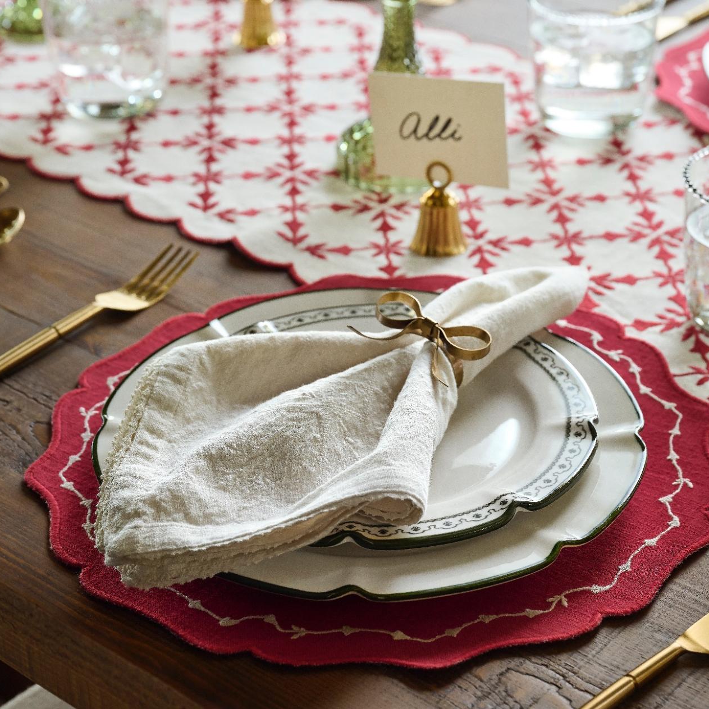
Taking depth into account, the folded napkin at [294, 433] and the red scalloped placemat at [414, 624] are 11.1 cm apart.
